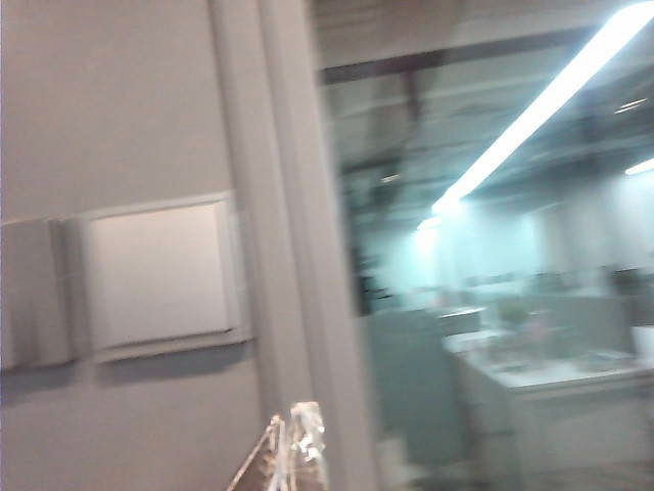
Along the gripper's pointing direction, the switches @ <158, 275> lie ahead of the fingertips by 16.1 cm.
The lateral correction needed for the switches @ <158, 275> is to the left.
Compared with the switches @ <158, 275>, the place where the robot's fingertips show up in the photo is lower.
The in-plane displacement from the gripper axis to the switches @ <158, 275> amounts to 9.8 cm to the left and 7.8 cm down.
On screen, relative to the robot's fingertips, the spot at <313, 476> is lower.
